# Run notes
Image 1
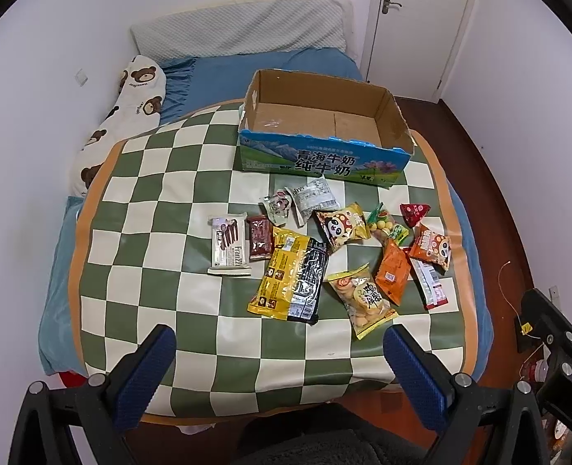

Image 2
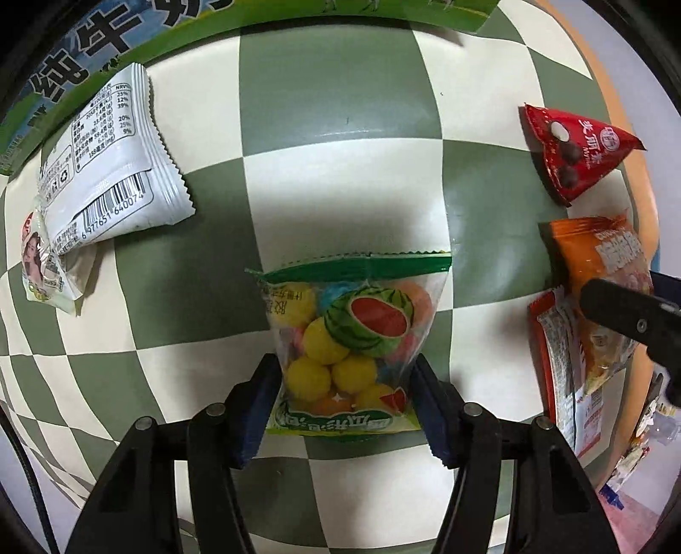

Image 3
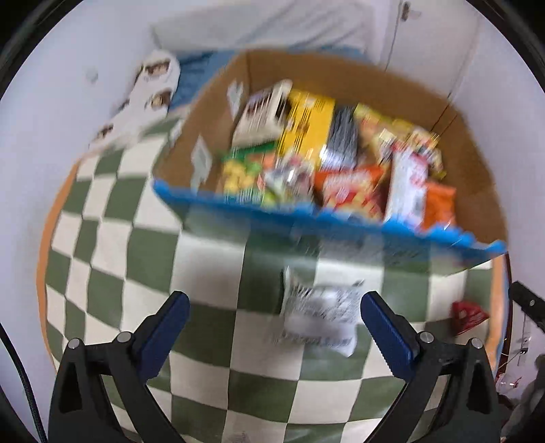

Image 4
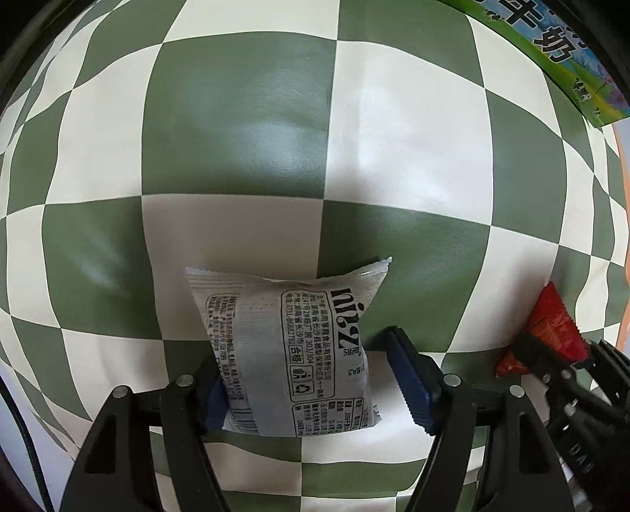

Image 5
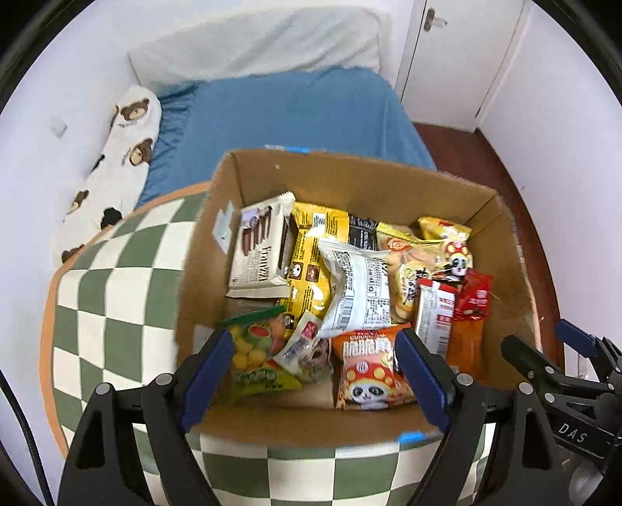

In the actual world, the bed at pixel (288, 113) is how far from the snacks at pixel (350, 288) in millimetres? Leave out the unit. 984
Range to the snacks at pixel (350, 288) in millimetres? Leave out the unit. 204
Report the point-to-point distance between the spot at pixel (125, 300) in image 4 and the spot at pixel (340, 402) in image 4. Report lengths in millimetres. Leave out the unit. 109
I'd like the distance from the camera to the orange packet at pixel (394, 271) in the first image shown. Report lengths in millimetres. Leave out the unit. 430
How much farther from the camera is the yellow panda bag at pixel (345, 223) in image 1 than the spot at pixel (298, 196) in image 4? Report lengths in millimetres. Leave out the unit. 389
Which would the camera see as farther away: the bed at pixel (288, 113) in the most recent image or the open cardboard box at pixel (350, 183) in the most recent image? bed
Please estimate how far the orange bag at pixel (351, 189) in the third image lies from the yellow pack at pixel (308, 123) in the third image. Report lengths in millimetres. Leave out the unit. 106
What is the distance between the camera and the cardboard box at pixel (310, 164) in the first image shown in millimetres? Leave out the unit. 477
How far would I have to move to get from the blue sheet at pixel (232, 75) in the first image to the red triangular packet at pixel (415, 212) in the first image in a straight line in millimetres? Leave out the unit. 1358
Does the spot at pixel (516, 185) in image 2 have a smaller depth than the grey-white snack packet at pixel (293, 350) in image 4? No.
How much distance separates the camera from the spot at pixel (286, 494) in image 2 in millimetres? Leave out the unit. 122
